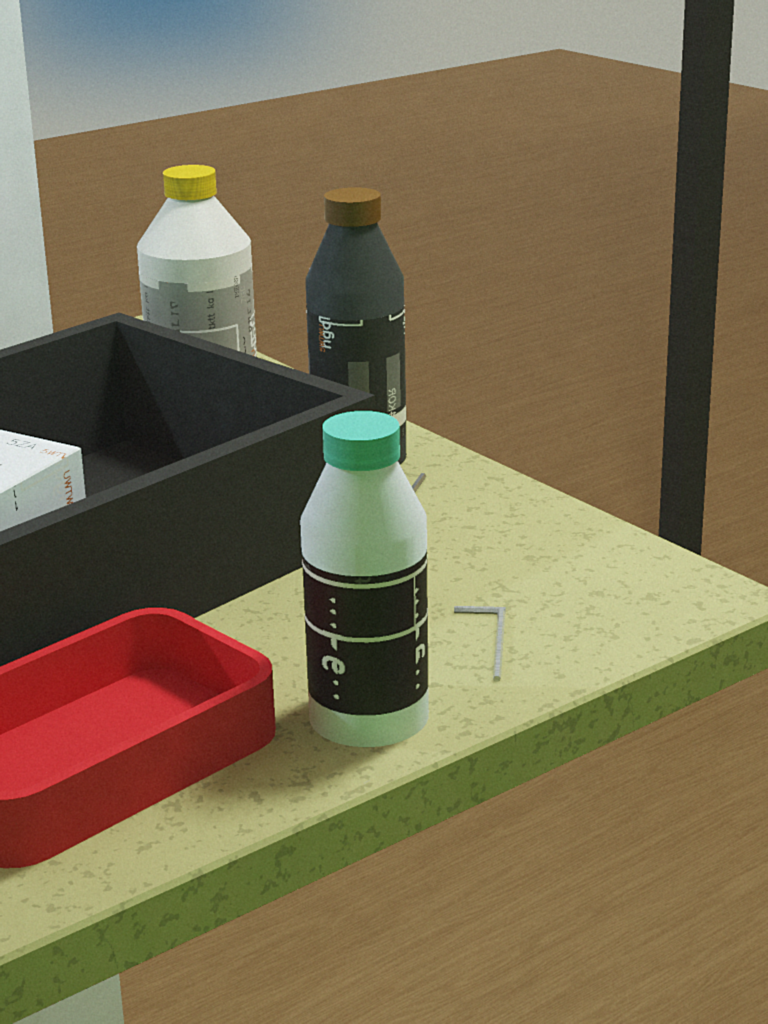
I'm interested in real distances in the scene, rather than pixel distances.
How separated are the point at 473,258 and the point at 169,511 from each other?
3.750m

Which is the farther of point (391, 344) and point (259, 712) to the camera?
point (391, 344)

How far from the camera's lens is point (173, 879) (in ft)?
2.152

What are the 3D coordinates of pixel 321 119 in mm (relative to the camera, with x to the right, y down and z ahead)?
(-207, -1302, 5952)

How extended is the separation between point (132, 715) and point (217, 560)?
109 millimetres

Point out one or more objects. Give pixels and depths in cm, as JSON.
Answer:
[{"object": "hex key", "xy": [498, 632], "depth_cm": 81.4}]

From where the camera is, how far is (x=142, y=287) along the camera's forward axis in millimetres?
1054

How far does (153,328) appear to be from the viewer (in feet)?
3.241

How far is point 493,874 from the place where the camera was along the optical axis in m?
2.175

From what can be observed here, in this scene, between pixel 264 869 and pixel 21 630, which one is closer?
pixel 264 869

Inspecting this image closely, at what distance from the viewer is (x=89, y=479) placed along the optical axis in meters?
0.981

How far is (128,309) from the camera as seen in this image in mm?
4177

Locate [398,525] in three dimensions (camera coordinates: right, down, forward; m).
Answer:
(0.006, 0.005, 0.700)

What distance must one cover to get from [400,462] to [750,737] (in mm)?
1563

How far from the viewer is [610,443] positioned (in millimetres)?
3389

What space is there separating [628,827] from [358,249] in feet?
4.777

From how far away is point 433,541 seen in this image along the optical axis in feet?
2.981

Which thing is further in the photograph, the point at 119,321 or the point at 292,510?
the point at 119,321
